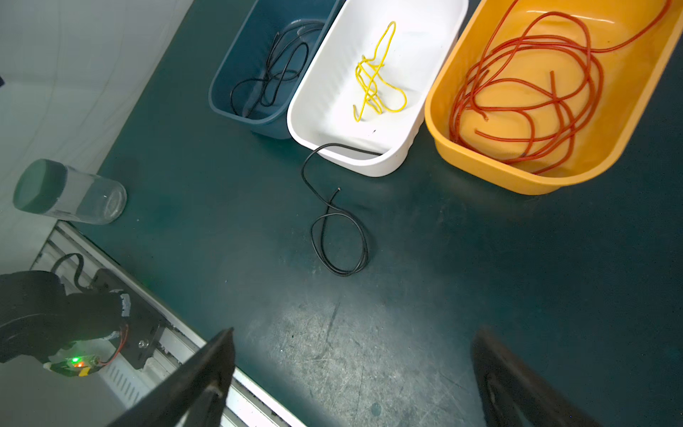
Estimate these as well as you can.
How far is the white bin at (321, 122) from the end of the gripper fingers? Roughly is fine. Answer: 31 cm
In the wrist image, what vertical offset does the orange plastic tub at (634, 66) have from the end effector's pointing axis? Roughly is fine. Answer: up by 10 cm
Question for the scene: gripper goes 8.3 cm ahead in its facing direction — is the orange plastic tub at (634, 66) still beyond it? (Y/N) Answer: Y
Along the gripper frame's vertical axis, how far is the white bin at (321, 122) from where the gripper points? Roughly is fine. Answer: up by 3 cm
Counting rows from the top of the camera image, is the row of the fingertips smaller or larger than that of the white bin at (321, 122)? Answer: larger
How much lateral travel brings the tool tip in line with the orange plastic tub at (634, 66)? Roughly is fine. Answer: right by 27 cm
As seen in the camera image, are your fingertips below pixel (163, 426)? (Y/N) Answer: N
